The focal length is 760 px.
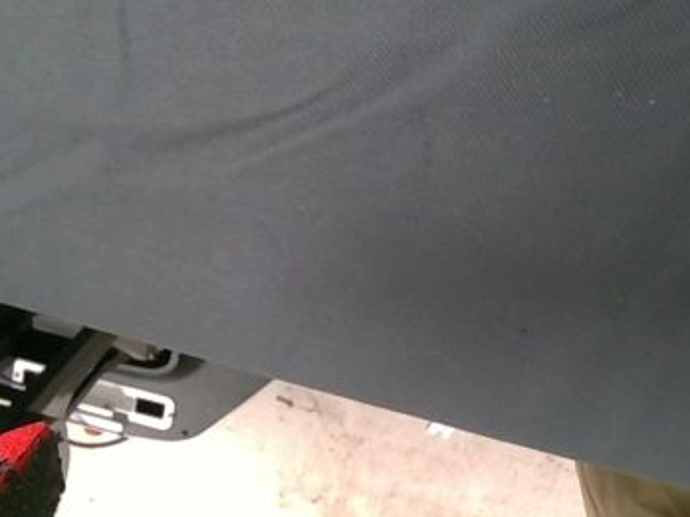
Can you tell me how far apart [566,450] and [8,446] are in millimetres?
196

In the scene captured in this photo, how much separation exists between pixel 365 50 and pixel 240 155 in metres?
0.044

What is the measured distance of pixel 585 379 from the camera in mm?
228

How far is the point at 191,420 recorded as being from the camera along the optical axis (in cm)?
101.7

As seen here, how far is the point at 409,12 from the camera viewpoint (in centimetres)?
18.0

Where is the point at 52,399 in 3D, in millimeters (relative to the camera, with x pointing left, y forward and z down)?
(239, 631, 115)

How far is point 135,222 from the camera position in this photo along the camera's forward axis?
21.6 centimetres

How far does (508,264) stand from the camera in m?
0.211

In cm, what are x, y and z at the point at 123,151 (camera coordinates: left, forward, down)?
(5.9, 20.6, -2.9)

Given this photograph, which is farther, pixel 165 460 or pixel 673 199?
pixel 165 460

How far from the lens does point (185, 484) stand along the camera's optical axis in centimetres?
152.1

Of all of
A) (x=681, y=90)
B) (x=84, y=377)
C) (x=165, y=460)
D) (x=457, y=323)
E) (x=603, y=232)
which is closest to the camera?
(x=681, y=90)

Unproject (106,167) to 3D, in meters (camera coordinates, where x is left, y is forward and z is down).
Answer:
(0.065, 0.208, -0.025)

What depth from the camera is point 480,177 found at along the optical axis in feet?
0.653

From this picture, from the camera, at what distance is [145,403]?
989 mm

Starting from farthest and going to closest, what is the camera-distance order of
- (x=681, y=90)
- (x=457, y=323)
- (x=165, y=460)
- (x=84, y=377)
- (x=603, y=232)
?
1. (x=165, y=460)
2. (x=84, y=377)
3. (x=457, y=323)
4. (x=603, y=232)
5. (x=681, y=90)

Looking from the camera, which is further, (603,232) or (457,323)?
(457,323)

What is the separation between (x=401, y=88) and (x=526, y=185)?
42 millimetres

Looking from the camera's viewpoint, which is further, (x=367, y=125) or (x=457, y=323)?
(x=457, y=323)

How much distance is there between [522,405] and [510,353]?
0.021 m

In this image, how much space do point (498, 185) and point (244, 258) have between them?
74 millimetres

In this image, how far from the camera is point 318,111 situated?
0.639 feet

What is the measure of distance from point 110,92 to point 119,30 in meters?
0.017
